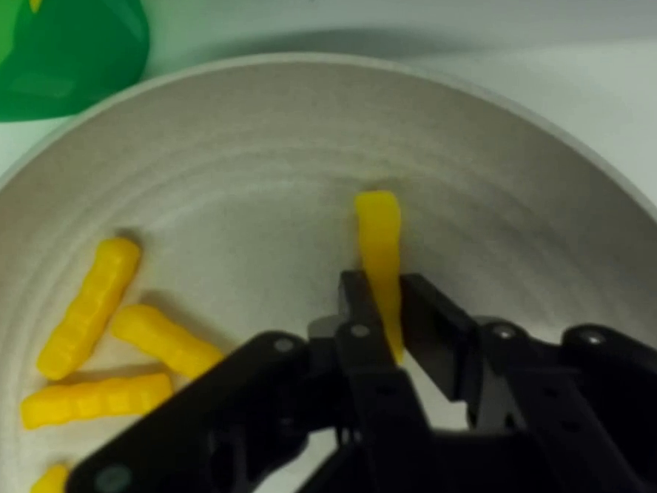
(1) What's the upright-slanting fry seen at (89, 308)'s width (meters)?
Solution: Close to 0.013 m.
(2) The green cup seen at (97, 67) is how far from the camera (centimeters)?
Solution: That's 14.8 cm.
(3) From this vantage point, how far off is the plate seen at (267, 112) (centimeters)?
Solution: 16.4 cm or so.
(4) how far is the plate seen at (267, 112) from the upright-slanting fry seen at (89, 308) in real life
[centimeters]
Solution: It comes to 8.7 cm.
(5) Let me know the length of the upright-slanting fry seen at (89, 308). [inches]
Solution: That's around 2.1 in.
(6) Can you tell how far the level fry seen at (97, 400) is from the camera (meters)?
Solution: Approximately 0.182 m.
